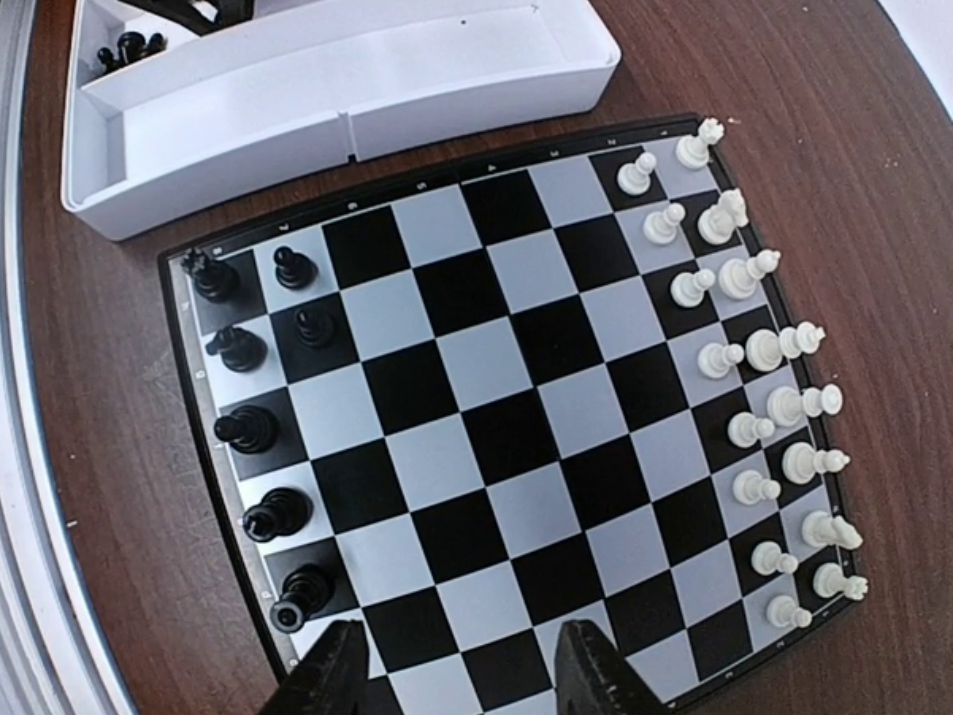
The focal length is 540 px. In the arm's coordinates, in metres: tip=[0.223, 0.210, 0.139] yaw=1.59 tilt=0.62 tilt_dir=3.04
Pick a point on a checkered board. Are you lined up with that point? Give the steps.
Checkered board: at (511, 454)
Going straight down, the gripper lands at: (438, 557)
Gap right in the image ≈ 0.030 m
Gap up in the image ≈ 0.040 m
Image right, in the arm's axes = (cos(yaw), sin(yaw)) = (cos(1.59), sin(1.59)) = (-0.019, 1.000)
Image up, in the arm's axes = (-sin(yaw), cos(yaw)) = (-1.000, -0.019)
Move = gap right × image right + gap up × image up = 0.030 × (-0.019, 1.000) + 0.040 × (-1.000, -0.019) = (-0.041, 0.029) m
New position = tip + move = (0.223, 0.210) + (-0.041, 0.029) = (0.182, 0.239) m
Length of the move = √((-0.041)² + 0.029²) = 0.050 m
Lined up (within 0.02 m)? 0.050 ≥ 0.02, so no
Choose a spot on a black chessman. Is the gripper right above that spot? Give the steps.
Black chessman: at (303, 600)
Going straight down, the gripper lands at: (438, 557)
Gap right in the image ≈ -0.049 m
Gap up in the image ≈ -0.013 m
Image right, in the arm's axes = (cos(yaw), sin(yaw)) = (cos(1.59), sin(1.59)) = (-0.019, 1.000)
Image up, in the arm's axes = (-sin(yaw), cos(yaw)) = (-1.000, -0.019)
Move = gap right × image right + gap up × image up = -0.049 × (-0.019, 1.000) + (-0.013) × (-1.000, -0.019) = (0.014, -0.049) m
New position = tip + move = (0.223, 0.210) + (0.014, -0.049) = (0.237, 0.161) m
Length of the move = √(0.014² + (-0.049)²) = 0.051 m
Lined up (within 0.02 m)? 0.051 ≥ 0.02, so no
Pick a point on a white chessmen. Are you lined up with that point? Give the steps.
White chessmen: at (693, 148)
Going straight down, the gripper lands at: (438, 557)
Gap right in the image ≈ 0.127 m
Gap up in the image ≈ 0.183 m
Image right, in the arm's axes = (cos(yaw), sin(yaw)) = (cos(1.59), sin(1.59)) = (-0.019, 1.000)
Image up, in the arm's axes = (-sin(yaw), cos(yaw)) = (-1.000, -0.019)
Move = gap right × image right + gap up × image up = 0.127 × (-0.019, 1.000) + 0.183 × (-1.000, -0.019) = (-0.185, 0.124) m
New position = tip + move = (0.223, 0.210) + (-0.185, 0.124) = (0.038, 0.334) m
Length of the move = √((-0.185)² + 0.124²) = 0.223 m
Lined up (within 0.02 m)? 0.223 ≥ 0.02, so no
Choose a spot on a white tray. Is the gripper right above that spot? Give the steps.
White tray: at (359, 72)
Going straight down, the gripper lands at: (438, 557)
Gap right in the image ≈ -0.040 m
Gap up in the image ≈ 0.234 m
Image right, in the arm's axes = (cos(yaw), sin(yaw)) = (cos(1.59), sin(1.59)) = (-0.019, 1.000)
Image up, in the arm's axes = (-sin(yaw), cos(yaw)) = (-1.000, -0.019)
Move = gap right × image right + gap up × image up = -0.040 × (-0.019, 1.000) + 0.234 × (-1.000, -0.019) = (-0.233, -0.044) m
New position = tip + move = (0.223, 0.210) + (-0.233, -0.044) = (-0.010, 0.166) m
Length of the move = √((-0.233)² + (-0.044)²) = 0.237 m
Lined up (within 0.02 m)? 0.237 ≥ 0.02, so no
